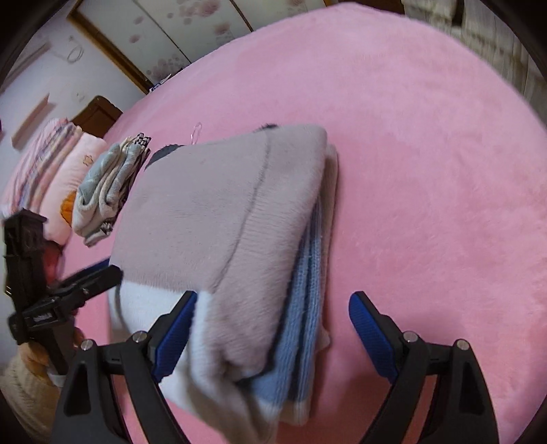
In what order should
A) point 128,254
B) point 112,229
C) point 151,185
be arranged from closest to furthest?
1. point 128,254
2. point 151,185
3. point 112,229

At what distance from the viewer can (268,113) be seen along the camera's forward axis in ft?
0.78

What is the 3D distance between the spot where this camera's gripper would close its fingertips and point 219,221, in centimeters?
5.8

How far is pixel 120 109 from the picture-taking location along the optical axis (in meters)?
1.38

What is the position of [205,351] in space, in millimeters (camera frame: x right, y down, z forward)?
(-33, 56, 85)

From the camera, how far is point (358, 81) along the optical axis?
0.20 metres

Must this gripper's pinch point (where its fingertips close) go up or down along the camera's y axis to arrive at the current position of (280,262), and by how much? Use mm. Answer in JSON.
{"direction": "up", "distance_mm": 22}

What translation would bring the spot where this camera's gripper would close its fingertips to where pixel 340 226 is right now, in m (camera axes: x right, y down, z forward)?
(0.045, -0.042, 0.014)

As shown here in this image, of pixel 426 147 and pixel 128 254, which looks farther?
pixel 128 254

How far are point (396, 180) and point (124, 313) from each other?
250mm

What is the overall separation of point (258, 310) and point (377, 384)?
0.299 ft

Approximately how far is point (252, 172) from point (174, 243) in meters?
0.07

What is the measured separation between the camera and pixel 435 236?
0.11 metres

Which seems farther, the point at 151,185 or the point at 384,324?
the point at 151,185

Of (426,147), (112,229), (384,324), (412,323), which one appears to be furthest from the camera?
(112,229)

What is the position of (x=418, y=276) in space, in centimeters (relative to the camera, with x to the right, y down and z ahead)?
(9.1, 2.6, 10.7)

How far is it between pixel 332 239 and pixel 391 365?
9.6 cm

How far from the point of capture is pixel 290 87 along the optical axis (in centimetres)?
25.0

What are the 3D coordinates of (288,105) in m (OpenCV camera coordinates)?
(0.017, -0.165, 0.229)

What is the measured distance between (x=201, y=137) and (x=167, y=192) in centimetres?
17.0

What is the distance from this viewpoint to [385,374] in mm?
62

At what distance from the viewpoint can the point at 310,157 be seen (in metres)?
0.13

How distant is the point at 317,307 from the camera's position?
0.11 m

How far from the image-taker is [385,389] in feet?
0.29

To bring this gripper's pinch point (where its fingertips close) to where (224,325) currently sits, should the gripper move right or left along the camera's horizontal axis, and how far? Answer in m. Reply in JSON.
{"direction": "left", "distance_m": 0.025}

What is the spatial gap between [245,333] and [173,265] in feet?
0.23

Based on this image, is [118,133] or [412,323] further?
[118,133]
